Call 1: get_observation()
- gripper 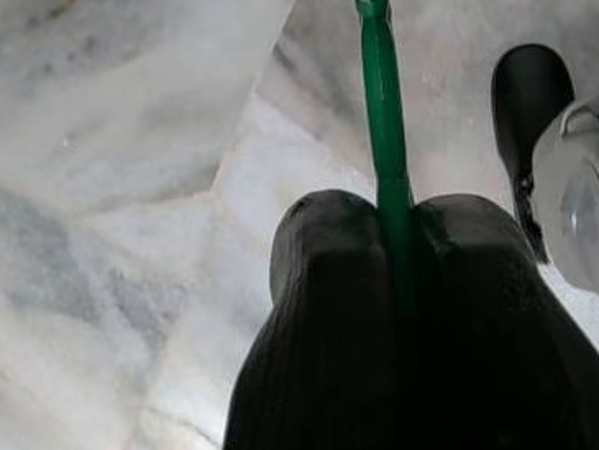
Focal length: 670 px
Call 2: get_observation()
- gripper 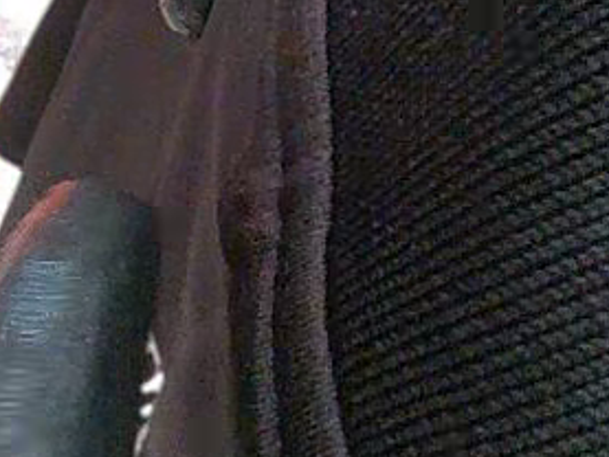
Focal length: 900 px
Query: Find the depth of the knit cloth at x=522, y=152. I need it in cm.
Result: 5.8 cm
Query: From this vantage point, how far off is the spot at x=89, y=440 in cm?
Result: 6.2 cm
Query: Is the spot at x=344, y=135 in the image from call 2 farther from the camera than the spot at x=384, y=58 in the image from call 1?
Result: no
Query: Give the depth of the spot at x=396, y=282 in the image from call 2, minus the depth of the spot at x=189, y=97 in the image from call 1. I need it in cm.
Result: -56.8 cm
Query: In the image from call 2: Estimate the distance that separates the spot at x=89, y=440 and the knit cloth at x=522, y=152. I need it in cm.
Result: 3.5 cm
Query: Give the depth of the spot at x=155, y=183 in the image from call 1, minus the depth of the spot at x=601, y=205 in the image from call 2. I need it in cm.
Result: 60.7 cm
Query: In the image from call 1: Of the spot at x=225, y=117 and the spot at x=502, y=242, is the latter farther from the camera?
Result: no
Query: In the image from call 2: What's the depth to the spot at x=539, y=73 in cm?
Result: 5.7 cm
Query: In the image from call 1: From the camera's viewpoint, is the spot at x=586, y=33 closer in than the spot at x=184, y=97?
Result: yes
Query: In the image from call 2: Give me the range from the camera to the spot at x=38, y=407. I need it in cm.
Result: 6.1 cm
